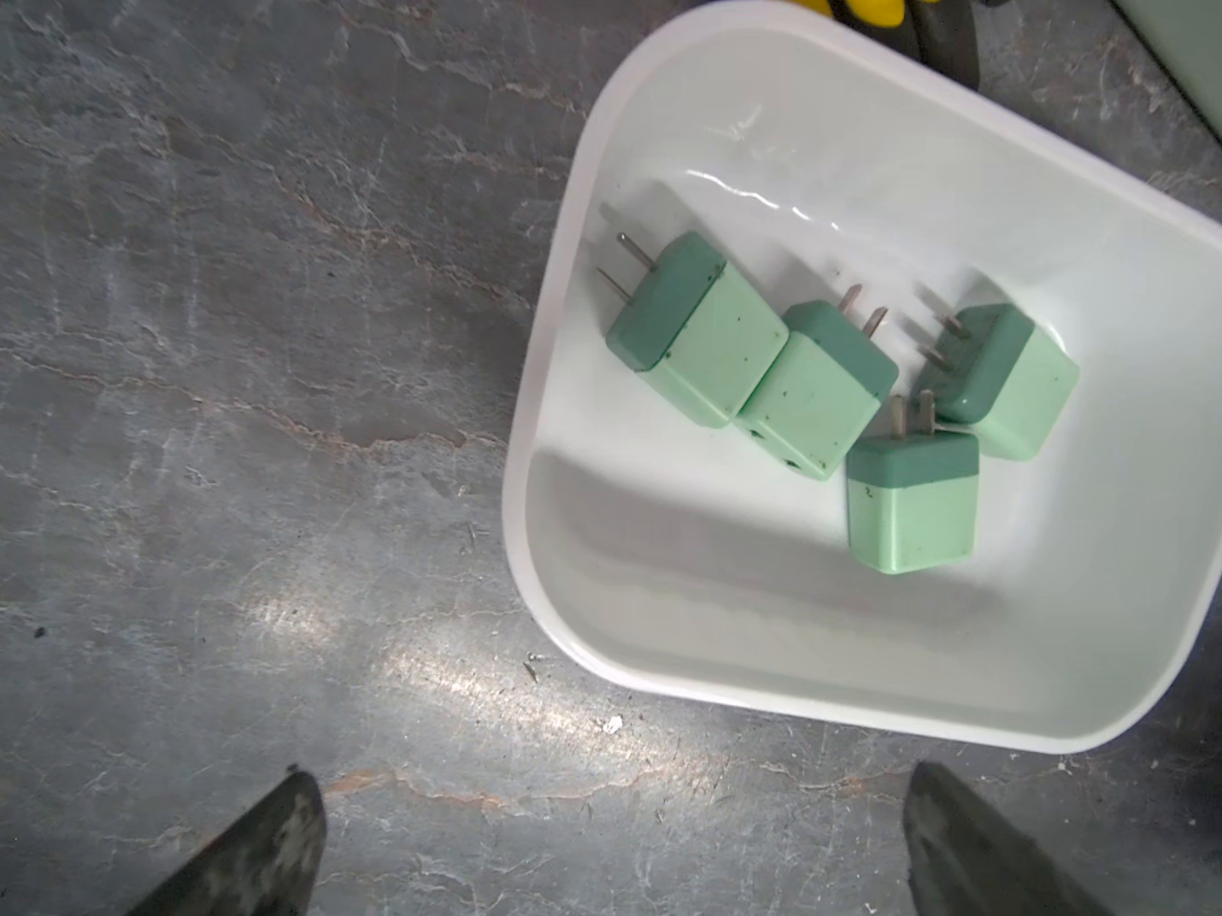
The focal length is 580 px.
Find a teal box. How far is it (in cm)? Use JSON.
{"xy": [698, 332], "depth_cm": 18.0}
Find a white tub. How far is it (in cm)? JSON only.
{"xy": [766, 133], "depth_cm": 17.5}
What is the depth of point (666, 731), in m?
0.233
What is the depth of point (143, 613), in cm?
18.5
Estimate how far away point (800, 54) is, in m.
0.140
